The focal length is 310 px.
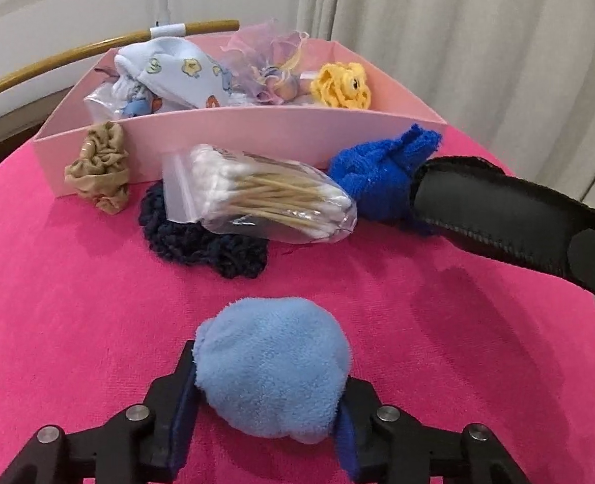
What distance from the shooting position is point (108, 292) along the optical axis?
0.15m

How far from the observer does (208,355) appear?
91mm

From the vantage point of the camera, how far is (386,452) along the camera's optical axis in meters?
0.06

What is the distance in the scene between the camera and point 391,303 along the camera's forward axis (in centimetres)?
17.6

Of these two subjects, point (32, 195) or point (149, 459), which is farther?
point (32, 195)

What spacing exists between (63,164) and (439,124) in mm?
263

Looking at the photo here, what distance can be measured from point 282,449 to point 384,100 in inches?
11.04

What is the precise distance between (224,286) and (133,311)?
0.167 feet

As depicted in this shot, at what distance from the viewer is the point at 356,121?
0.656ft

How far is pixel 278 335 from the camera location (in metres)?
0.09

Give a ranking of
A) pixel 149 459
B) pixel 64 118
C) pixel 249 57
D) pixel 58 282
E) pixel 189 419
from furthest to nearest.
pixel 249 57, pixel 64 118, pixel 58 282, pixel 189 419, pixel 149 459

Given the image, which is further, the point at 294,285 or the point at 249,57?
the point at 249,57

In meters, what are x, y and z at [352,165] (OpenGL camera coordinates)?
(0.032, 0.043, -0.178)

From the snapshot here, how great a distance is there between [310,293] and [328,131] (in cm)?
10.5

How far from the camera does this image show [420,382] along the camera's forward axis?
0.493 feet

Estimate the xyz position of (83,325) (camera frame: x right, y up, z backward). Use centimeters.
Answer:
(-11.2, -4.3, -13.9)

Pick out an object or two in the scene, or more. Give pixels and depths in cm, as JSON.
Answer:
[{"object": "pink box", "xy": [208, 136], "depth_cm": 18.7}, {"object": "yellow crochet toy", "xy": [340, 85], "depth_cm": 23.0}, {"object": "printed baby cloth", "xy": [177, 75], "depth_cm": 18.5}, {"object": "round pink table", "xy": [55, 324], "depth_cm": 13.5}, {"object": "tan scrunchie", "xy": [101, 166], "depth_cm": 15.5}, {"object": "light blue plush ball", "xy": [274, 370], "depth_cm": 8.5}]

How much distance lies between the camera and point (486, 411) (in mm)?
144
